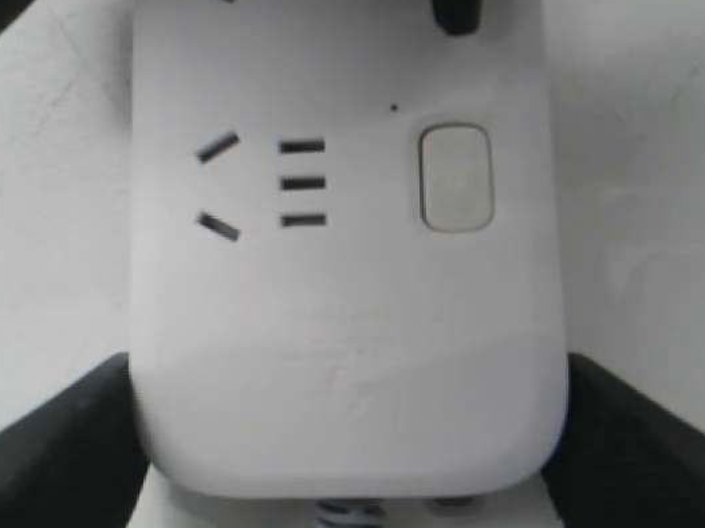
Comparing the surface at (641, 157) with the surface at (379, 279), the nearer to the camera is the surface at (379, 279).
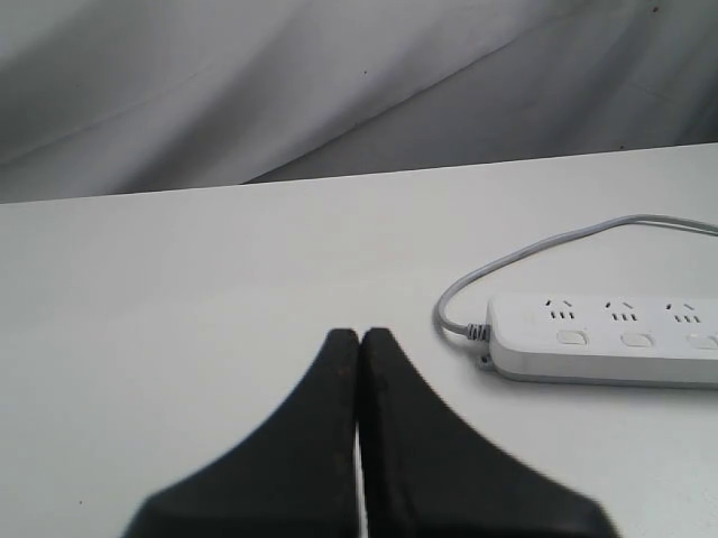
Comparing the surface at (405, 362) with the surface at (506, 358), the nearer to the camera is the surface at (405, 362).
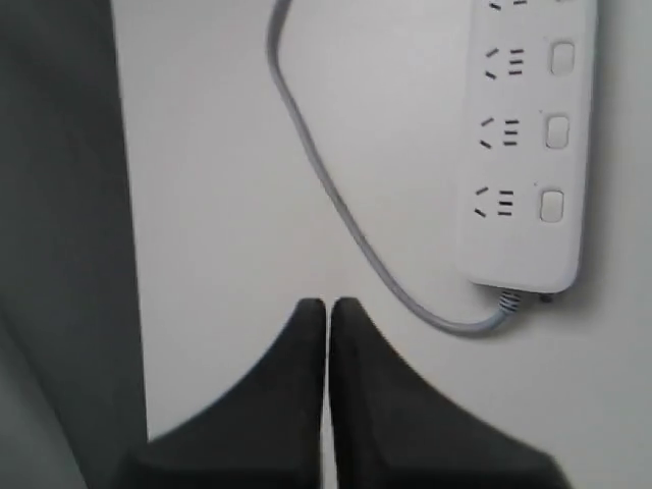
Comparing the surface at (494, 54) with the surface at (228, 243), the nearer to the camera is the surface at (494, 54).
